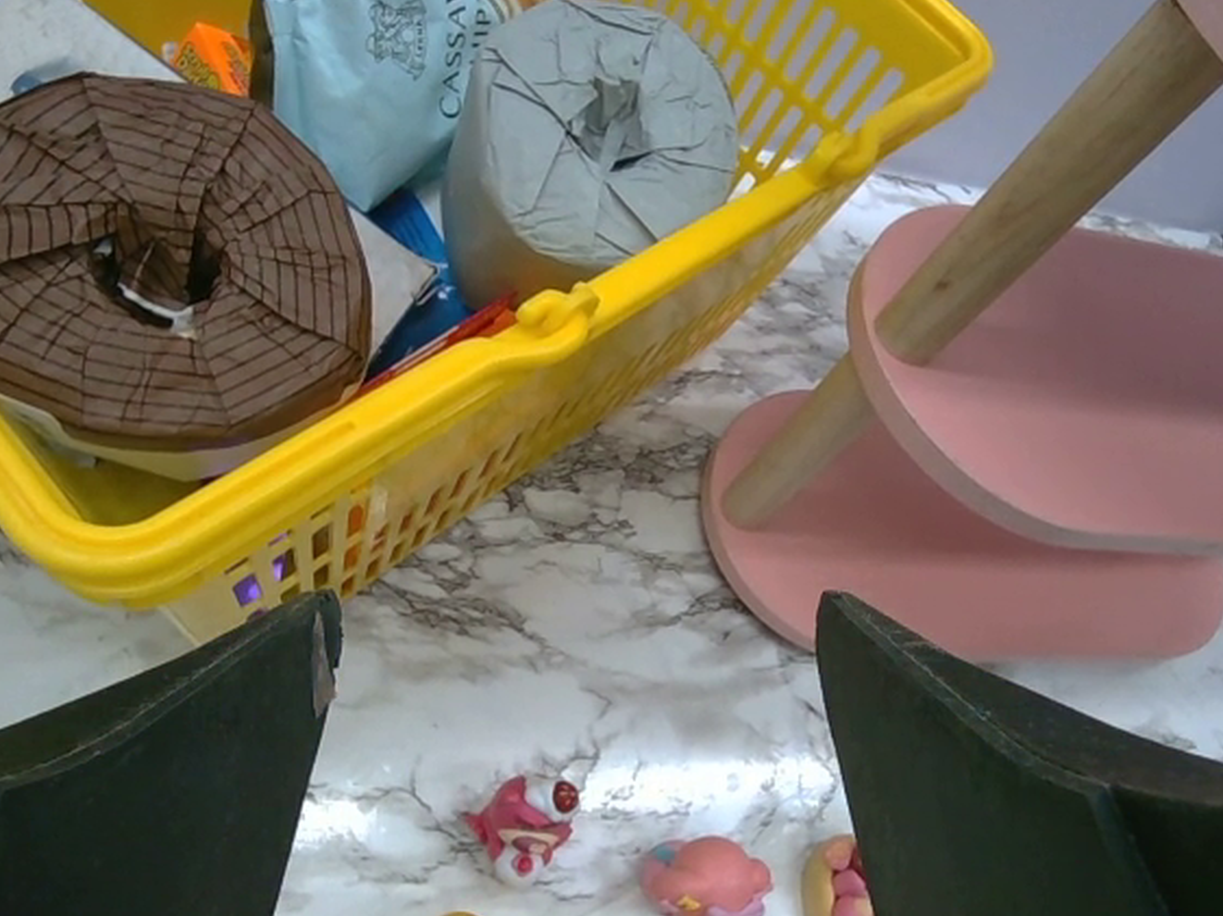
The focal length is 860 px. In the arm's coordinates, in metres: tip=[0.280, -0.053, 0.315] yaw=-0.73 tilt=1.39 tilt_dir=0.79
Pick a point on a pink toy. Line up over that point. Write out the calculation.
Pink toy: at (703, 884)
Spot straight below the gripper: (415, 843)
Gap right in the image ≈ 0.124 m
Gap up in the image ≈ -0.020 m
Image right, in the arm's axes = (cos(yaw), sin(yaw)) = (cos(-0.73), sin(-0.73)) = (0.745, -0.667)
Image up, in the arm's axes = (-sin(yaw), cos(yaw)) = (0.667, 0.745)
Move = gap right × image right + gap up × image up = 0.124 × (0.745, -0.667) + (-0.020) × (0.667, 0.745) = (0.079, -0.098) m
New position = tip + move = (0.280, -0.053) + (0.079, -0.098) = (0.359, -0.151) m
Length of the move = √(0.079² + (-0.098)²) = 0.126 m
Lined up before moving (within 0.02 m)? 0.126 ≥ 0.02, so no
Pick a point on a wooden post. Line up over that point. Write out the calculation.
Wooden post: at (1163, 70)
Spot straight below the gripper: (415, 843)
Gap right in the image ≈ 0.158 m
Gap up in the image ≈ 0.167 m
Image right, in the arm's axes = (cos(yaw), sin(yaw)) = (cos(-0.73), sin(-0.73)) = (0.745, -0.667)
Image up, in the arm's axes = (-sin(yaw), cos(yaw)) = (0.667, 0.745)
Move = gap right × image right + gap up × image up = 0.158 × (0.745, -0.667) + 0.167 × (0.667, 0.745) = (0.229, 0.019) m
New position = tip + move = (0.280, -0.053) + (0.229, 0.019) = (0.509, -0.034) m
Length of the move = √(0.229² + 0.019²) = 0.230 m
Lined up before moving (within 0.02 m)? 0.230 ≥ 0.02, so no
